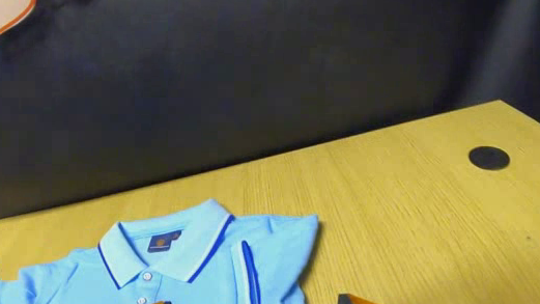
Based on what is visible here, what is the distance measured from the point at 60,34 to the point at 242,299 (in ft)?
1.29

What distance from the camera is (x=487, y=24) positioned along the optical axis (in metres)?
0.43

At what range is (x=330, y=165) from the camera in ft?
1.40

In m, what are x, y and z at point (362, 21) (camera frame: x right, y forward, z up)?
(0.123, 0.393, 0.194)

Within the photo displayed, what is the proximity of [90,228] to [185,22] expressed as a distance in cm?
34.0

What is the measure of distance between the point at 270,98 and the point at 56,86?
0.29 metres

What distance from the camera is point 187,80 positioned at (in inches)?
15.65

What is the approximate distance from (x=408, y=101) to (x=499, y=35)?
0.24m

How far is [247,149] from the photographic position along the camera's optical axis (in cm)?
46.8

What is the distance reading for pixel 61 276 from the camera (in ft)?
1.07

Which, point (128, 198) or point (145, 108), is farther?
point (128, 198)

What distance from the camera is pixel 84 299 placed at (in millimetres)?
287

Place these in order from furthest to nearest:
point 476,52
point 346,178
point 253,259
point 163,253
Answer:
point 476,52 → point 346,178 → point 163,253 → point 253,259

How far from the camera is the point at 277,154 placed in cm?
48.1

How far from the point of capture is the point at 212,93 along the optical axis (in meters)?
0.41

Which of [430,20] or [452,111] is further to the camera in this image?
[452,111]

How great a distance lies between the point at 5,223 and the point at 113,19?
1.490 ft

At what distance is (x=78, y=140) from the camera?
41.0 cm

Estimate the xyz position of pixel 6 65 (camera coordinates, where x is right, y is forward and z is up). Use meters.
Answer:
(-0.347, 0.324, 0.136)

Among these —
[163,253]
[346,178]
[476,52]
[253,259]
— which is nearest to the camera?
[253,259]

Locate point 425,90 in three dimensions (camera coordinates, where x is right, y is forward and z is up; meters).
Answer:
(0.244, 0.471, 0.109)

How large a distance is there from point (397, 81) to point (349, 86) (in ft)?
0.26

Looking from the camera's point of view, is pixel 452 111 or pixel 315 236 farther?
pixel 452 111
